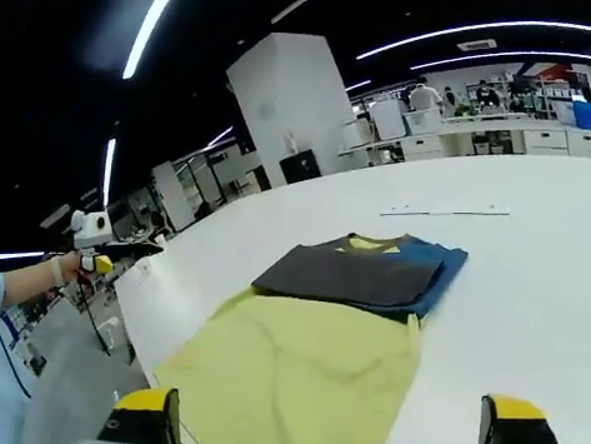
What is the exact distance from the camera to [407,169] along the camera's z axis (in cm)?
94.4

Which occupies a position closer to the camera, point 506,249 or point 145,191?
point 506,249

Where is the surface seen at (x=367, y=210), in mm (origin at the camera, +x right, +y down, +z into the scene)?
(180, -31, 646)

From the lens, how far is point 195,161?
565.5 centimetres

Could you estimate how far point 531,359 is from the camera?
5.29 inches

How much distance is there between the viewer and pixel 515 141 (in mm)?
2967

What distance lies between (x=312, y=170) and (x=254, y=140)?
1023mm

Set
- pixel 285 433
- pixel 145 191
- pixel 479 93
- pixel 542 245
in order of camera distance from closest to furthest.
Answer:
pixel 285 433 < pixel 542 245 < pixel 479 93 < pixel 145 191

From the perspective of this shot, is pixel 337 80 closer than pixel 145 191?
Yes

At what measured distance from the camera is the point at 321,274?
0.41 m

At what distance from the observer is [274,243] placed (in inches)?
26.68

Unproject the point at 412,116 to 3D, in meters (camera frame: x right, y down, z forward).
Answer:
(0.988, -0.972, 2.046)

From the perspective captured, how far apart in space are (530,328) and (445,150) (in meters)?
2.30

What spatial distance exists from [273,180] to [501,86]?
5108 mm

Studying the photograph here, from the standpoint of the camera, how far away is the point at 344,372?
0.717 feet

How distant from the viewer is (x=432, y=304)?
0.828ft

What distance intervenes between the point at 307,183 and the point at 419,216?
37.76 inches

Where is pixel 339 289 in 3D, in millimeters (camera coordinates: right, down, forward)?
(60, 93, 352)

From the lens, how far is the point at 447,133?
6.383ft

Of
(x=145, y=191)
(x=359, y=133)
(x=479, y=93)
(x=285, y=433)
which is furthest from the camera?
(x=145, y=191)

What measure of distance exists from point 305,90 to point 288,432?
9.994 ft

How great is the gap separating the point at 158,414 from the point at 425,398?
0.20 meters

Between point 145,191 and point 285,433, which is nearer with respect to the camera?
point 285,433
